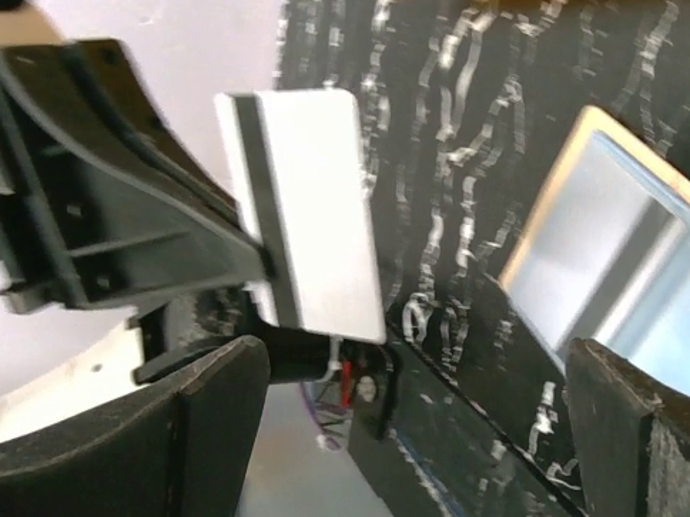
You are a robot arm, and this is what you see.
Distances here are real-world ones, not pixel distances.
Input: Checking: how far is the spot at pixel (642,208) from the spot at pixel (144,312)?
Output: 35.7 cm
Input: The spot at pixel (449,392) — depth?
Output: 37.1 cm
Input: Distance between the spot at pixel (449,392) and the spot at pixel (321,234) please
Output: 19.5 cm
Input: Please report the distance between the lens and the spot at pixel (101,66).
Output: 26.1 cm
